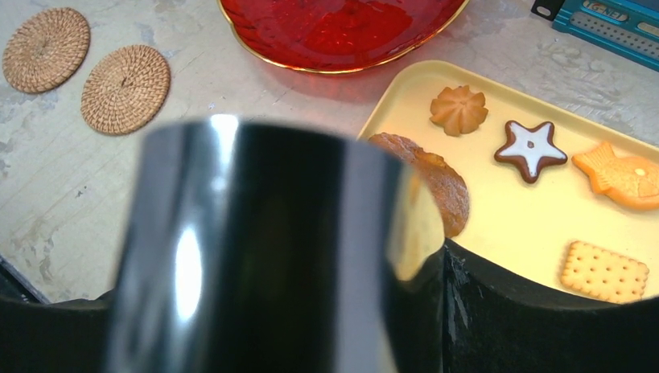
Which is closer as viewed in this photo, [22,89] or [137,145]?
[137,145]

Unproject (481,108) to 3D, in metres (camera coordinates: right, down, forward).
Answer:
(0.118, -0.061, 0.269)

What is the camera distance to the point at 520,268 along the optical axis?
23.9cm

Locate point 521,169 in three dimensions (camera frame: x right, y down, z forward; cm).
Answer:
(14.1, -1.3, 25.2)

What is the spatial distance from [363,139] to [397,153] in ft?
0.113

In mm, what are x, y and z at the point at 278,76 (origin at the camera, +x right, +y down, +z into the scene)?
(-48, -102, 327)

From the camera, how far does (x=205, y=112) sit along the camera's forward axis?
33.3 centimetres

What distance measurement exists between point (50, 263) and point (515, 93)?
0.427 m

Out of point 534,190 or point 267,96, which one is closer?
point 534,190

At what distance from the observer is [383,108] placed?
29.0cm

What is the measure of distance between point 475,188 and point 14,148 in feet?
1.484

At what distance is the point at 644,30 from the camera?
0.790 ft

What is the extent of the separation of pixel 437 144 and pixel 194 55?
25.4 centimetres

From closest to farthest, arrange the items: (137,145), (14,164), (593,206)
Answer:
(593,206), (137,145), (14,164)

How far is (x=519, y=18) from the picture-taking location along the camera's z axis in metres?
0.295

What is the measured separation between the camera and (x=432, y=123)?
0.920 ft

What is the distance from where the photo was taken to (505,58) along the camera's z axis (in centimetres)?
28.7

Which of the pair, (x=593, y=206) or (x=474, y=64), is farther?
(x=474, y=64)

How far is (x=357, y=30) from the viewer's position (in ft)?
1.051

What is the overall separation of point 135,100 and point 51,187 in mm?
119

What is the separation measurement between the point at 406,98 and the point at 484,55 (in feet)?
0.250

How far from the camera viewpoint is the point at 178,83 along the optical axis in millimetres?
349

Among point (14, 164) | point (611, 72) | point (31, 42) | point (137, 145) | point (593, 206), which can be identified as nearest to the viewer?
point (593, 206)
